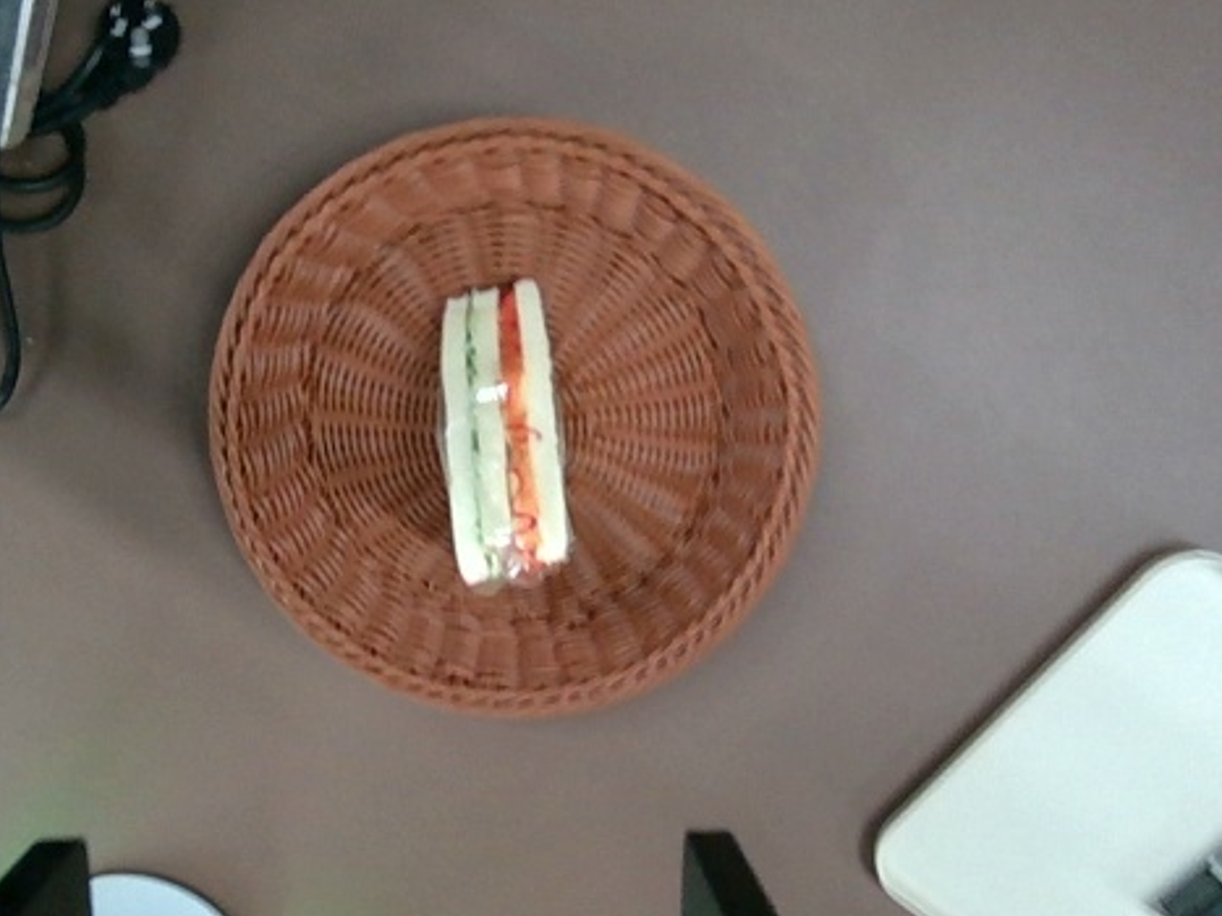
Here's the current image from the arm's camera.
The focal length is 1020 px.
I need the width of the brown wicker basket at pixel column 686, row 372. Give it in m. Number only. 0.292
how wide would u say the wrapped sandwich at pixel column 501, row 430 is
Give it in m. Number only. 0.053
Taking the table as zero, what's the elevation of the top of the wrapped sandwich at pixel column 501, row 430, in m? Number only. 0.130
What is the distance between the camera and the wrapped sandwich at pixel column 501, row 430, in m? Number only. 0.456
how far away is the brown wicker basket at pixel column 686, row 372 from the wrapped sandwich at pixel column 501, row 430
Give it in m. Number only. 0.118
